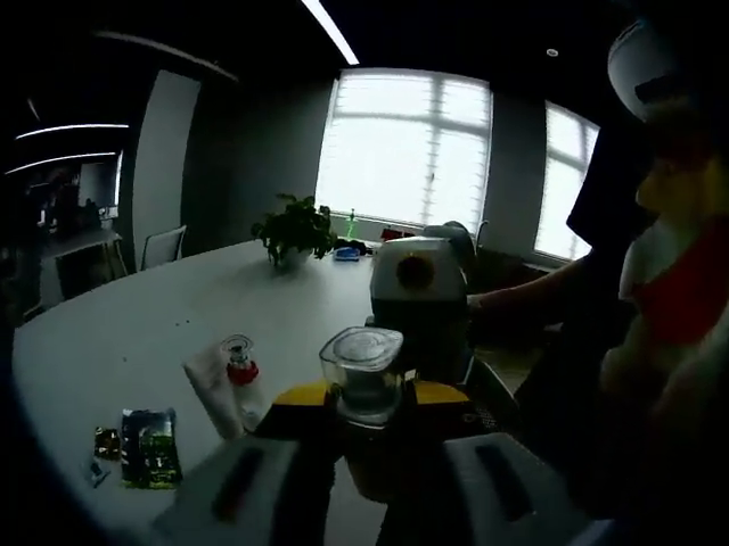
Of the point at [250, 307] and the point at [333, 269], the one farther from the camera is the point at [333, 269].
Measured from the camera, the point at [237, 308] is 0.647 m away.
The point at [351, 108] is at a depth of 2.239 m.
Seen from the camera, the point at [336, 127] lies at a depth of 2.332 m.
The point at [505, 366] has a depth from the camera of 1.636 m.
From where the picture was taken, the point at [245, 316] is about 0.616 m away.
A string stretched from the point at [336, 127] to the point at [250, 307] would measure 2.398 m.
